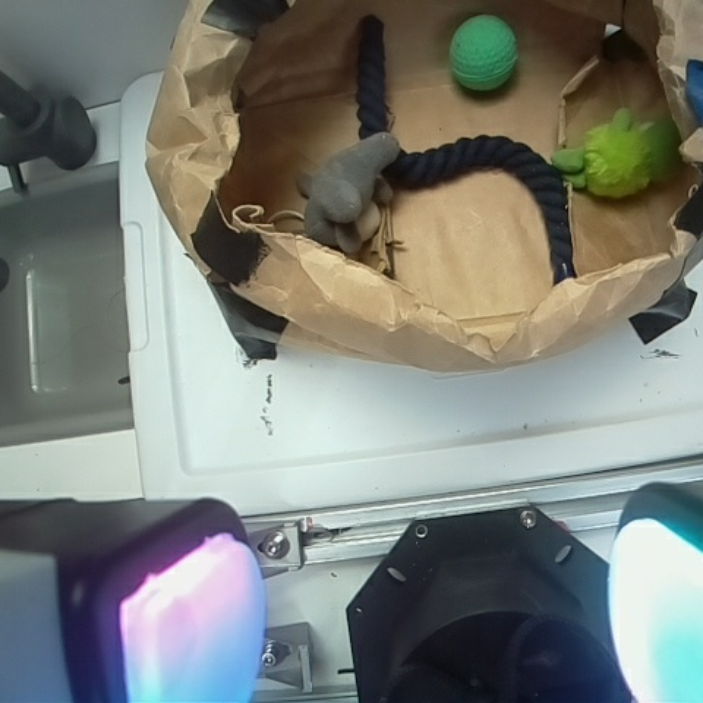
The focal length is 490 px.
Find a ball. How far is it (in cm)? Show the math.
Position in the image: (484, 50)
Endpoints: (450, 53), (517, 53)
Size in pixels = 517 - 450 = 67 px
Real size: about 3.9 cm
Depth = focal length * real size / size in pixels = 490 * 3.9 / 67 = 28.5 cm
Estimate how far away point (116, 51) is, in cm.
29.0
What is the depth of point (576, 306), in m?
0.164
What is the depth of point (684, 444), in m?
0.277
